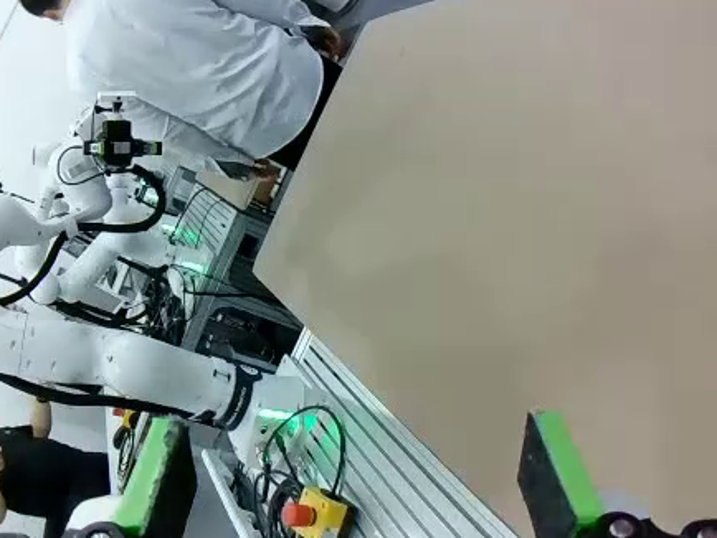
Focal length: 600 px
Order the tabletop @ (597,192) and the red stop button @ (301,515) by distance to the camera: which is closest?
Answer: the tabletop
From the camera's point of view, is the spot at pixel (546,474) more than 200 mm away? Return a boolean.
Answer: false
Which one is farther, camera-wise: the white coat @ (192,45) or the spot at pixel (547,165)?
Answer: the white coat @ (192,45)
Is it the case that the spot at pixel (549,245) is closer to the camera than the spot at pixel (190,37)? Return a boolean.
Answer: true
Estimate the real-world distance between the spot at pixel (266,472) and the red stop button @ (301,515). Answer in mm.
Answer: about 245 mm
